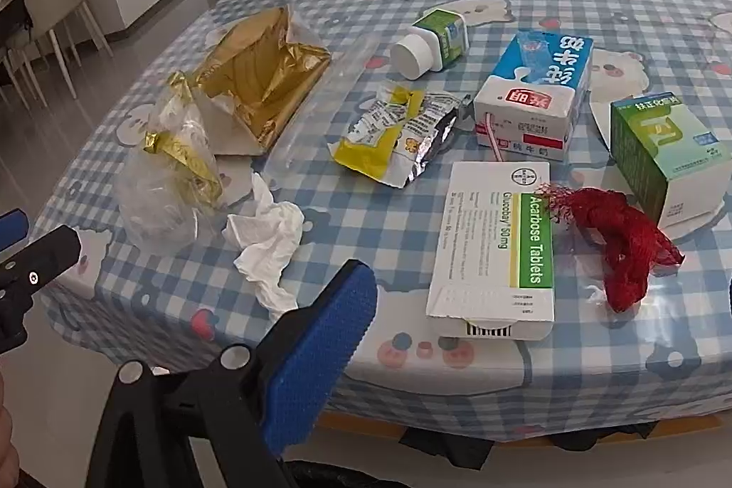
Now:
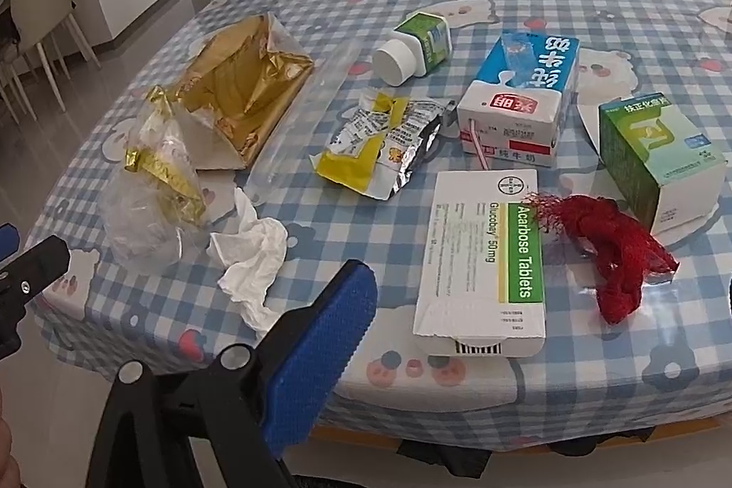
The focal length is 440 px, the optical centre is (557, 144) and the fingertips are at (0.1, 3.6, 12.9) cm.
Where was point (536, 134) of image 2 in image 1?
[549, 129]
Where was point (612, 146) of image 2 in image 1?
[623, 142]
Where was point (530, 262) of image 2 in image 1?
[541, 249]
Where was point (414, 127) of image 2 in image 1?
[431, 119]
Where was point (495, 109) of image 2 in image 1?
[510, 104]
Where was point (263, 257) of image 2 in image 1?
[280, 240]
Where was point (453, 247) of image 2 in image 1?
[467, 234]
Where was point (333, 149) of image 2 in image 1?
[350, 138]
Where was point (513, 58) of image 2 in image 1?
[529, 55]
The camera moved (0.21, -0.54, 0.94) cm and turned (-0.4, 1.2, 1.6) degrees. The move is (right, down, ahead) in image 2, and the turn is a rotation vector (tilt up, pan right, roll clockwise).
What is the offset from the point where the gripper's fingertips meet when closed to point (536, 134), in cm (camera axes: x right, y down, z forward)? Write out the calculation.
Match in image 1: (549, 129)
Lens distortion: small
With the camera's turn undone = (549, 129) rotated by (0.4, -1.2, -1.6) degrees = (539, 126)
Disparity in y = 126 - 134 = -8 px, too small to triangulate
Depth by eye ~ 27.8 cm
Right of the camera = (x - centre x) * depth / focal length = (536 - 557) * 27.8 / 440 = -1.3 cm
Down from the camera = (y - centre y) * depth / focal length = (134 - 144) * 27.8 / 440 = -0.6 cm
Offset = (right, down, depth) - fingertips = (-1.3, -0.6, 27.8) - (0.1, 3.6, 12.9) = (-1.4, -4.2, 14.9) cm
If I closed now, would that point be between the fingertips? no
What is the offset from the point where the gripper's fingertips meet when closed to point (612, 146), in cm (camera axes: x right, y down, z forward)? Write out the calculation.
Match in image 1: (623, 142)
Lens distortion: small
With the camera's turn undone = (623, 142) rotated by (0.4, -1.2, -1.6) degrees = (613, 137)
Disparity in y = 137 - 146 = -9 px, too small to triangulate
Depth by eye ~ 27.2 cm
Right of the camera = (x - centre x) * depth / focal length = (612 - 557) * 27.2 / 440 = 3.4 cm
Down from the camera = (y - centre y) * depth / focal length = (146 - 144) * 27.2 / 440 = 0.1 cm
Offset = (right, down, depth) - fingertips = (3.4, 0.1, 27.2) - (0.1, 3.6, 12.9) = (3.3, -3.5, 14.3) cm
If I closed now, would that point be between the fingertips? no
